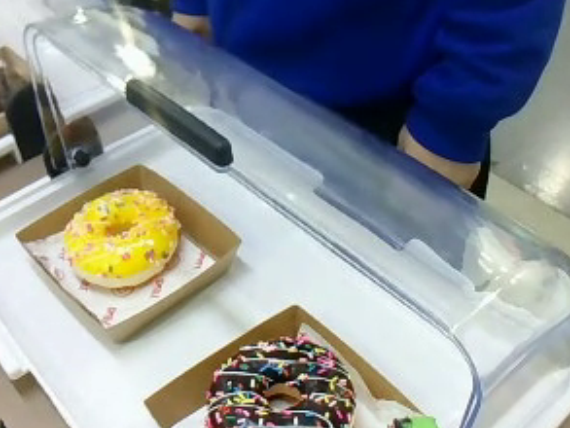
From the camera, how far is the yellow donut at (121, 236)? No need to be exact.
That's 0.54 meters.
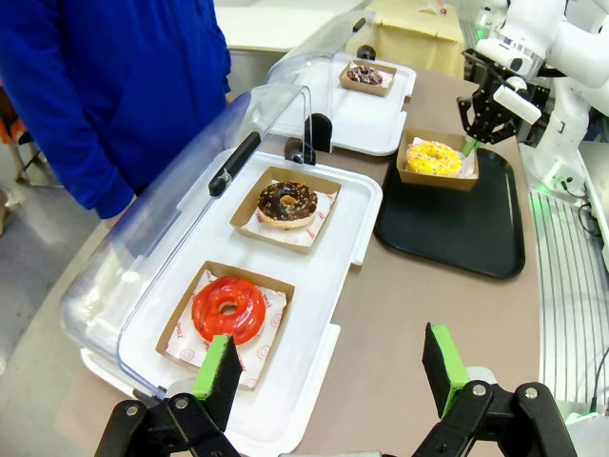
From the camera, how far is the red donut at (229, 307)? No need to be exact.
That's 0.42 meters.
